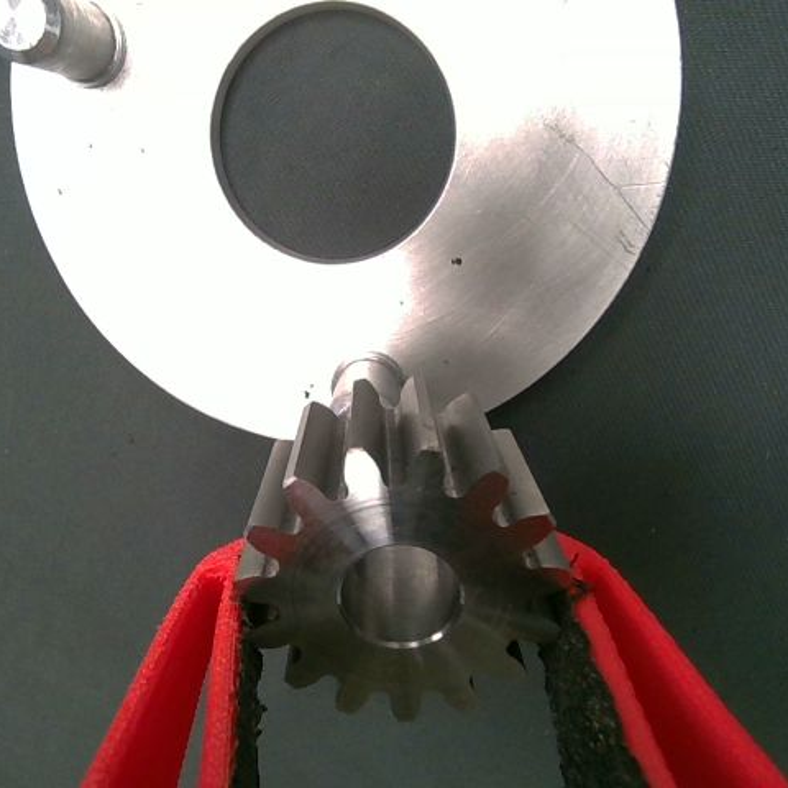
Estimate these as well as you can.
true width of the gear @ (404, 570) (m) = 0.040
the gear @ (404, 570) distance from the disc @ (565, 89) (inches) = 3.8
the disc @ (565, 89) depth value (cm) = 12.0
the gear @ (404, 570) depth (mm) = 82
